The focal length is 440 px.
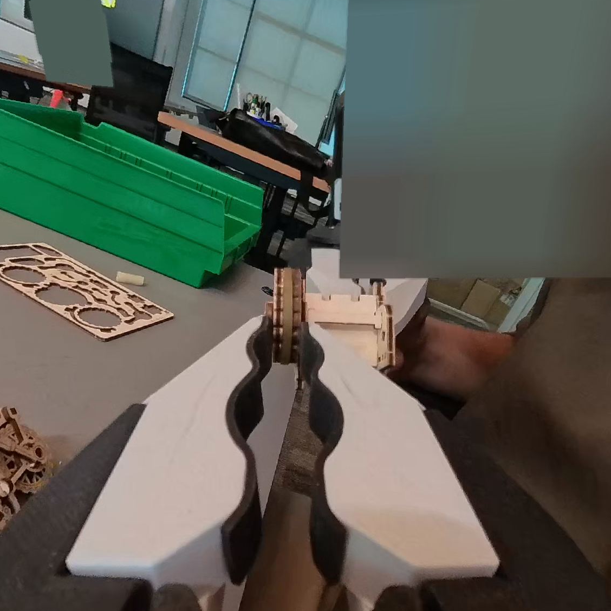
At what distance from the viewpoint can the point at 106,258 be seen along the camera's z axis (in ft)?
1.578

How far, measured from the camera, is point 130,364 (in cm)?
31.6

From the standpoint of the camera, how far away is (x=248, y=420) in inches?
3.82

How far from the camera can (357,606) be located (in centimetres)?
21.0

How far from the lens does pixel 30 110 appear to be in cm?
55.1

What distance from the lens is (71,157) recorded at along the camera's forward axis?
1.503 ft

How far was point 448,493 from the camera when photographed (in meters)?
0.072

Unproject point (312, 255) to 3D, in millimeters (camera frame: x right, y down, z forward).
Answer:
(4, -25, 257)

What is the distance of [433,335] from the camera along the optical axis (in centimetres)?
38.4

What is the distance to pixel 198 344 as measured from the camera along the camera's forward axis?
37.9 centimetres

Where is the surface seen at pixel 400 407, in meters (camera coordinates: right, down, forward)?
(0.021, 0.023, 0.094)
